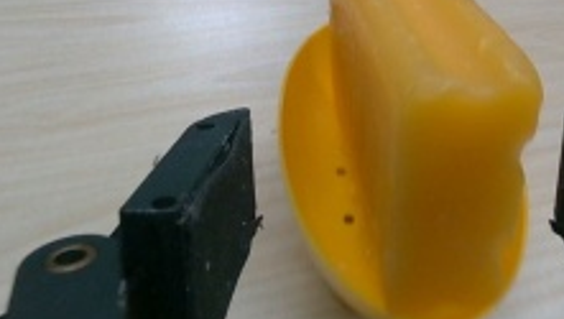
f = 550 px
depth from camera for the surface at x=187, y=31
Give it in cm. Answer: 31.7 cm
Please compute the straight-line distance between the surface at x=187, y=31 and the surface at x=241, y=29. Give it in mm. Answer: 30 mm
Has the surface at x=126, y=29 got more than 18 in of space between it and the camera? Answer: nope
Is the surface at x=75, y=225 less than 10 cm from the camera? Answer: nope
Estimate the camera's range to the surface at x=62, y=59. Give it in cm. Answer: 30.0 cm
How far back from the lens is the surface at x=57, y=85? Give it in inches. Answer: 11.4 in
